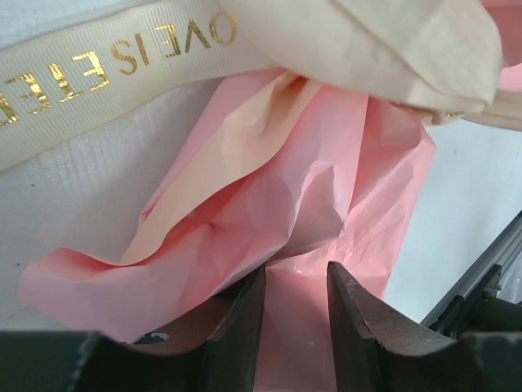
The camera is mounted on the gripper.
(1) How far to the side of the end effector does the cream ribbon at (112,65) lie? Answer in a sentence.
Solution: The side-to-side move that centers the gripper on the cream ribbon at (112,65) is 53 mm left.
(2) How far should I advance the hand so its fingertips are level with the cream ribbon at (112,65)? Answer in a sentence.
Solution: The remaining forward travel before the fingers are even with the cream ribbon at (112,65) is 27 mm.
